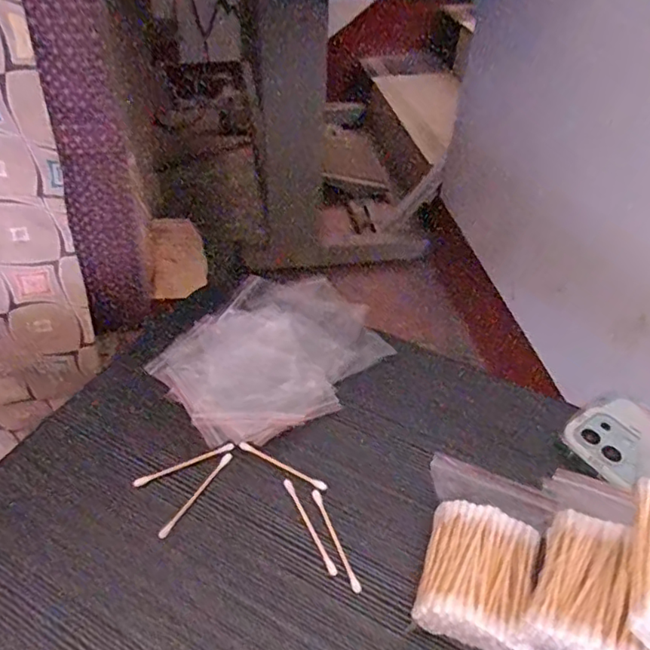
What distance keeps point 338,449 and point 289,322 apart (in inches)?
4.98

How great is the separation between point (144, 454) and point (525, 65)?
99.2 centimetres

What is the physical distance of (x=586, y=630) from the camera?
26.3cm

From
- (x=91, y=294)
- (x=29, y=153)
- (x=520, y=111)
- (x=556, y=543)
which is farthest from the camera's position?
(x=520, y=111)

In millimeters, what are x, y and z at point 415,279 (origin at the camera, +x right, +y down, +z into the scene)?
(203, -102, 1254)

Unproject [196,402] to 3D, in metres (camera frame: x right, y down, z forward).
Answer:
(-0.094, 0.057, 0.411)

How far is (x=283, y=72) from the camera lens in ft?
2.63

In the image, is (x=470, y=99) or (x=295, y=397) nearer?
(x=295, y=397)

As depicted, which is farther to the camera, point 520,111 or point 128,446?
point 520,111

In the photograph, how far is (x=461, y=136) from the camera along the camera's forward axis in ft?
3.82

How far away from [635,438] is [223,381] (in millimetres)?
298

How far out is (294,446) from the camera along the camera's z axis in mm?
400

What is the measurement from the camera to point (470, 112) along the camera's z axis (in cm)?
112.5

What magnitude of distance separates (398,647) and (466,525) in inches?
3.00

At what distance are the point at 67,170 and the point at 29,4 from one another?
4.95 inches

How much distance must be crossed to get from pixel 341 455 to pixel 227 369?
0.365ft

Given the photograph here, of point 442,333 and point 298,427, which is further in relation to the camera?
point 442,333

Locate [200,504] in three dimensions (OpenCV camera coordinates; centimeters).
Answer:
(-8.2, 11.8, 37.1)

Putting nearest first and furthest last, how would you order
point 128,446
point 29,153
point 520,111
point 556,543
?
1. point 556,543
2. point 128,446
3. point 29,153
4. point 520,111

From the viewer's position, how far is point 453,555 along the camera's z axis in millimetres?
319

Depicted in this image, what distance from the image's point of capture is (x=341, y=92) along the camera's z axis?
1.86 metres

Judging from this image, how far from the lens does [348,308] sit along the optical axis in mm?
494

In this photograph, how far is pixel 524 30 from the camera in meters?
0.99
